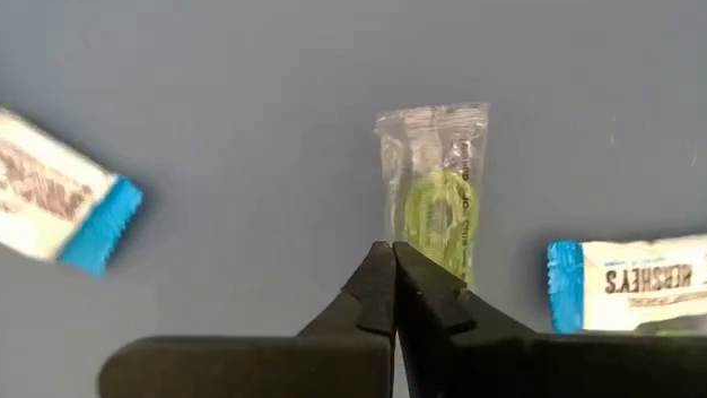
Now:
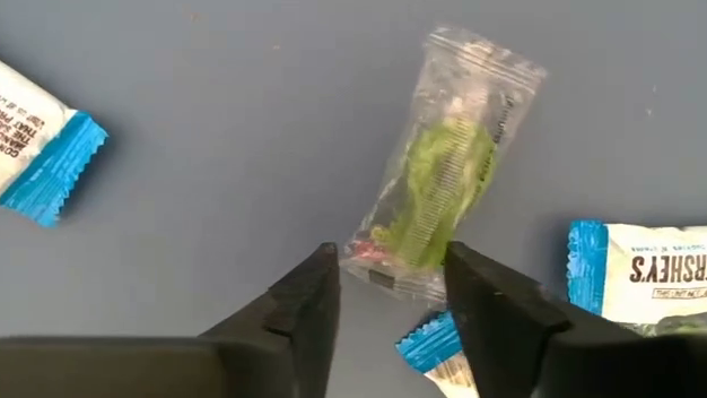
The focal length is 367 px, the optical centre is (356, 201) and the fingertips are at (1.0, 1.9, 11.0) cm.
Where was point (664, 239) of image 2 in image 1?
[634, 253]
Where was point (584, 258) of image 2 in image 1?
[563, 275]
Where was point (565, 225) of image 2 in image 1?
[544, 246]
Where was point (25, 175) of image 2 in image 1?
[79, 235]
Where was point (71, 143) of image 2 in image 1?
[114, 205]
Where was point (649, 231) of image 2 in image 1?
[621, 247]
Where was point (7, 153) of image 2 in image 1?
[64, 219]
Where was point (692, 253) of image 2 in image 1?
[659, 265]
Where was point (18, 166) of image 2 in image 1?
[73, 228]
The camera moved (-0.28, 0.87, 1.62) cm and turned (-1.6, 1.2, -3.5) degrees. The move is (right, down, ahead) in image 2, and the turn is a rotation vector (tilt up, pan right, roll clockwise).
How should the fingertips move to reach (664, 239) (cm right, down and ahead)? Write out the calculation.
Same point in image 1: (634, 253)
Lens distortion: small
Without the rotation = (634, 253) rotated by (1.6, -1.2, 3.5) degrees = (618, 258)
Parallax in x = 618 - 664 = -46 px
Pixels from centre = 618 - 356 = 262 px
Depth = (focal length * move right - pixels from centre * move ahead) / parallax = (367 * (-0.28) - 262 * 1.62) / (-46) = (-102.76 - 424.44) / (-46) = -527.2 / (-46) = 11.5 cm
Right of the camera = (x - centre x) * depth / focal length = (664 - 356) * 11.5 / 367 = 9.7 cm
Down from the camera = (y - centre y) * depth / focal length = (239 - 201) * 11.5 / 367 = 1.2 cm
From the fingertips = (right, down, depth) - fingertips = (9.7, 1.2, 11.5) - (1.0, 1.9, 11.0) = (8.7, -0.7, 0.5) cm
Between the fingers? no
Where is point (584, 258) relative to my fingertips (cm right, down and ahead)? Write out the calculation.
Same point in image 1: (563, 275)
Lens distortion: small
Without the rotation = (563, 275) rotated by (1.6, -1.2, 3.5) degrees = (547, 276)
Parallax in x = 547 - 584 = -37 px
Pixels from centre = 547 - 356 = 191 px
Depth = (focal length * move right - pixels from centre * move ahead) / parallax = (367 * (-0.28) - 191 * 1.62) / (-37) = (-102.76 - 309.42) / (-37) = -412.18 / (-37) = 11.1 cm
Right of the camera = (x - centre x) * depth / focal length = (584 - 356) * 11.1 / 367 = 6.9 cm
Down from the camera = (y - centre y) * depth / focal length = (258 - 201) * 11.1 / 367 = 1.7 cm
From the fingertips = (right, down, depth) - fingertips = (6.9, 1.7, 11.1) - (1.0, 1.9, 11.0) = (5.9, -0.2, 0.1) cm
Between the fingers? no
